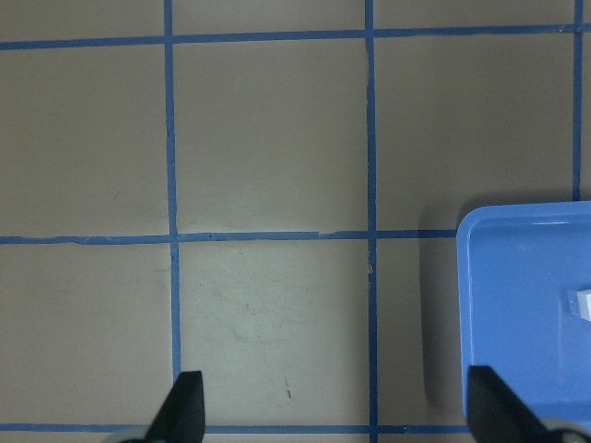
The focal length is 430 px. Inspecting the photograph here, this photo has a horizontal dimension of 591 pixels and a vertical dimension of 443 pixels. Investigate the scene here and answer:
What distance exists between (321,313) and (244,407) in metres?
0.150

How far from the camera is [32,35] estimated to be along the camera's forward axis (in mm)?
527

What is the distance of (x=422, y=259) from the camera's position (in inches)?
20.32

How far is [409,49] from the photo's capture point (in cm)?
51.0

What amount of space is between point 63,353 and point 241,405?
0.756 ft

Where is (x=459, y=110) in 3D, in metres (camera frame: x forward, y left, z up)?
(0.510, -0.194, 0.132)

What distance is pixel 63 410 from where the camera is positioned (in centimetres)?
53.9

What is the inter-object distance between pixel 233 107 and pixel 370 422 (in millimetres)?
417

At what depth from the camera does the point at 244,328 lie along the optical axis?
1.729 ft

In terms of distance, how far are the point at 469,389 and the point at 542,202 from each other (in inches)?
17.42

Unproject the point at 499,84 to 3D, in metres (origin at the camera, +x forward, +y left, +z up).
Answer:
(0.508, -0.240, 0.162)

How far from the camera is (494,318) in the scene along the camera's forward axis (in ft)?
1.682

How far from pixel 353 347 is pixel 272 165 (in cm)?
24.2

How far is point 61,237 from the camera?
0.533m

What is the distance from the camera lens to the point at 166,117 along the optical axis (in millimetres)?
524

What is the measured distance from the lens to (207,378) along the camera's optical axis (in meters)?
0.530

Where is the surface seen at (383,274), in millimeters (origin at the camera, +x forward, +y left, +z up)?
(518, -106, -63)

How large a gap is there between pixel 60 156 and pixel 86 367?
26.2cm
